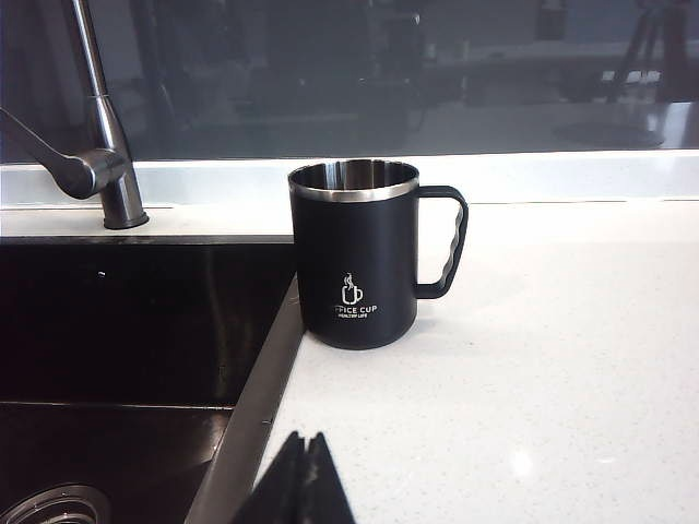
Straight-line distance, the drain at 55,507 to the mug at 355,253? About 40.1 cm, straight-line.
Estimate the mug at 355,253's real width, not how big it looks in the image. Somewhere near 10.9 cm.
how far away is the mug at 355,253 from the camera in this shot The depth is 29.6 cm.
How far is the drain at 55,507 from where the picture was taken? It's 46.3 cm away.
